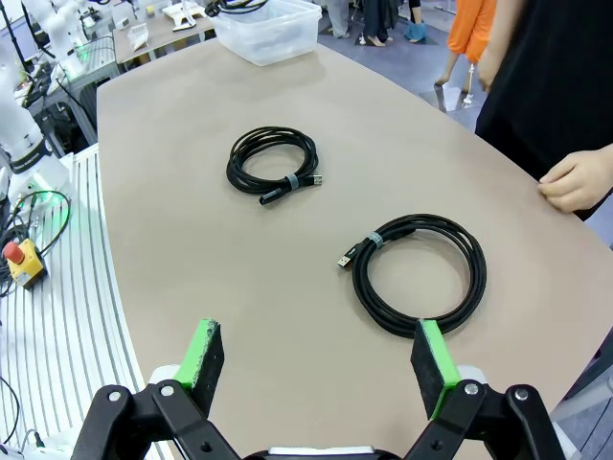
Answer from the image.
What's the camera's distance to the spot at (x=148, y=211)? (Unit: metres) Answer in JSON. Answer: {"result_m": 0.479}
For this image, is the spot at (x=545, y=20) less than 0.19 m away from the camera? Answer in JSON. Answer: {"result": false}
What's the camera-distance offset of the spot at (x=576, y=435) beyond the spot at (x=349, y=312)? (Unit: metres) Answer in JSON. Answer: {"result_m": 0.505}
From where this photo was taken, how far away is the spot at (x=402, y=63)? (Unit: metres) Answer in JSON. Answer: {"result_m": 2.754}
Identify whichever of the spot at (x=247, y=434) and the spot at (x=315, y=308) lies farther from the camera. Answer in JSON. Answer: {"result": "spot at (x=315, y=308)"}
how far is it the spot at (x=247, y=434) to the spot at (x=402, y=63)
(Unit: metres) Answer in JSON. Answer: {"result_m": 3.159}
